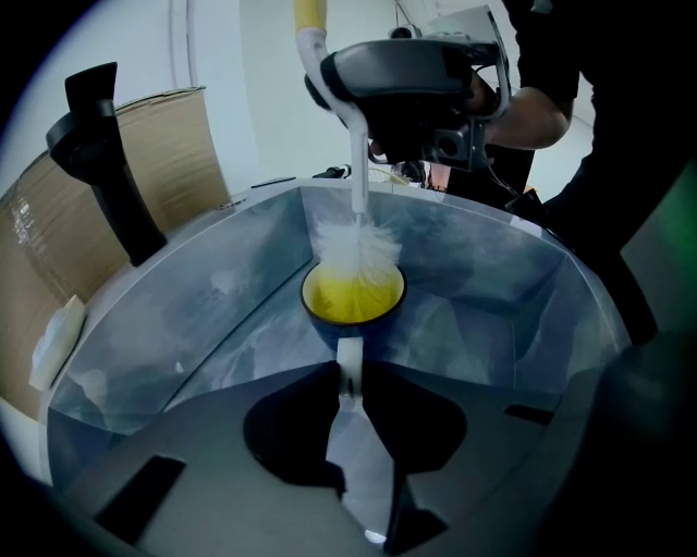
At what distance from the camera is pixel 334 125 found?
0.677 m

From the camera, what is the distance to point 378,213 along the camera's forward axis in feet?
0.619

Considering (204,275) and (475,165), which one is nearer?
(475,165)

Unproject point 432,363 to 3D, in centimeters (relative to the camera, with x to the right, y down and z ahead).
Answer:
(8.9, 9.1, 15.1)

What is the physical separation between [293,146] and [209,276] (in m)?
0.658

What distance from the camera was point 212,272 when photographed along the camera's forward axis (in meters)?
0.149

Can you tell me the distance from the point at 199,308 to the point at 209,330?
0.113ft

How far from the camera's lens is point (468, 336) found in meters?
0.167

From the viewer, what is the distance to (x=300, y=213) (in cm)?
23.2

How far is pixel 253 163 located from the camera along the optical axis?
431mm

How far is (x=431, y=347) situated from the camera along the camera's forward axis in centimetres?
16.4

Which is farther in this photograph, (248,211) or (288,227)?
(288,227)

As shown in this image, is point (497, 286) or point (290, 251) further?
point (290, 251)

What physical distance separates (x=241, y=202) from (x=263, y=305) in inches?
5.79

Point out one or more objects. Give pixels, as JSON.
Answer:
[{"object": "cup", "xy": [352, 296]}, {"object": "steel sink", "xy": [195, 316]}, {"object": "brush", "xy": [358, 248]}]

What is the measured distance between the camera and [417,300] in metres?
0.212

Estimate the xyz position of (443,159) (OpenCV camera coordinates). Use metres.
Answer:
(0.085, -0.106, 0.116)

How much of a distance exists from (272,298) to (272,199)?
5.48 inches
